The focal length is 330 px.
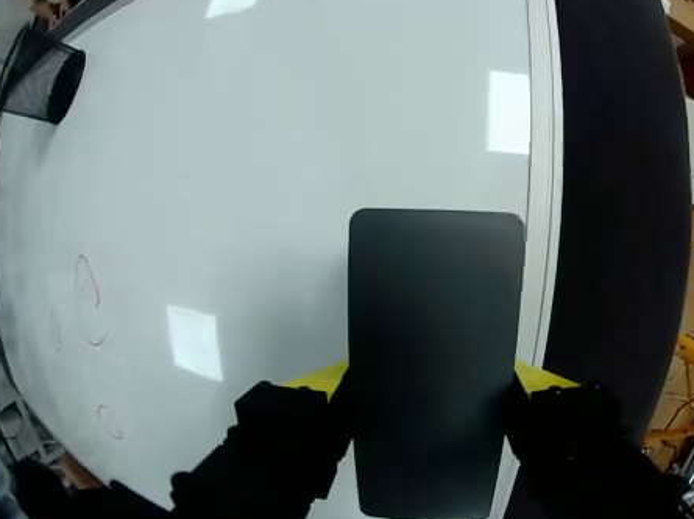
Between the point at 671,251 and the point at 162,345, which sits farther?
the point at 162,345

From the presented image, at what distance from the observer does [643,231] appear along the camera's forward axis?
0.414 feet

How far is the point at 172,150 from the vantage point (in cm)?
18.4

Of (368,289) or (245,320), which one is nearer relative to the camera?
(368,289)

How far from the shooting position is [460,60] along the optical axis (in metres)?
0.14

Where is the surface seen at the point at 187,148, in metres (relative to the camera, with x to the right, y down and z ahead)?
(-0.103, -0.065, 0.181)

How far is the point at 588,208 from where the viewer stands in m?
0.13

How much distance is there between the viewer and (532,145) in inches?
5.29

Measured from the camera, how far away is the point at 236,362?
18.8 cm

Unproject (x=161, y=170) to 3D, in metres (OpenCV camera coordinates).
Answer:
(-0.126, -0.055, 0.188)

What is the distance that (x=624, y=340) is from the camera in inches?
5.35

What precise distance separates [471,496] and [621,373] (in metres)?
0.13

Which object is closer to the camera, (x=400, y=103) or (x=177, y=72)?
(x=400, y=103)

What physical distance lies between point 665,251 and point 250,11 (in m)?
0.30

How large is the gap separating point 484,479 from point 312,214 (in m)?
0.14

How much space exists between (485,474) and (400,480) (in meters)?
0.03

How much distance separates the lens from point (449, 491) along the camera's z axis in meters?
0.09
